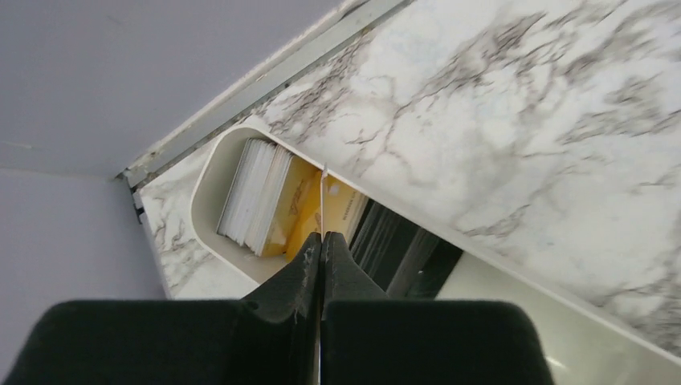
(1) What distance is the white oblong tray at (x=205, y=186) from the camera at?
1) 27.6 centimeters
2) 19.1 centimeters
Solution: 1)
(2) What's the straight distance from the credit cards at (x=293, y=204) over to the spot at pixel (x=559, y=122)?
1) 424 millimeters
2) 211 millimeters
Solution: 2)
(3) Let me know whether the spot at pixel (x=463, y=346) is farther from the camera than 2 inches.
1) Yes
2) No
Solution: 2)
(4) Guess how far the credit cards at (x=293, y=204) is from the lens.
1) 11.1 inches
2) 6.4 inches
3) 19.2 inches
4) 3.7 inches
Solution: 1)
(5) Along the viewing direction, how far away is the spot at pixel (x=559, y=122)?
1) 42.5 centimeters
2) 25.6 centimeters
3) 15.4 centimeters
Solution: 2)
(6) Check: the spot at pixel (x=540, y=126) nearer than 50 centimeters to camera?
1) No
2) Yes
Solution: 2)
